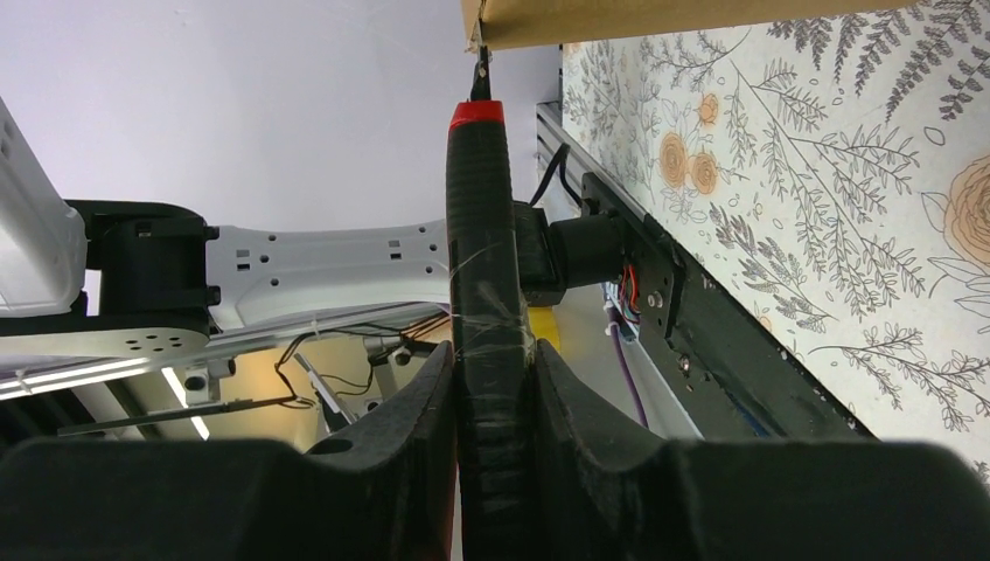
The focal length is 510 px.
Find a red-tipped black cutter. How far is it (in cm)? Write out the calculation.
Position in the image: (485, 234)
Endpoints: (452, 308), (524, 304)
Span in pixels = √((524 - 452)² + (308 - 304)²) = 72 px
Actual span ≈ 1.7 cm
Depth = focal length × actual span / span in pixels = 510 × 1.7 / 72 = 12.0 cm
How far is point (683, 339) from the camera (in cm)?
38.4
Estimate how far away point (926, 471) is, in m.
0.032
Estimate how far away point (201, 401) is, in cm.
78.2
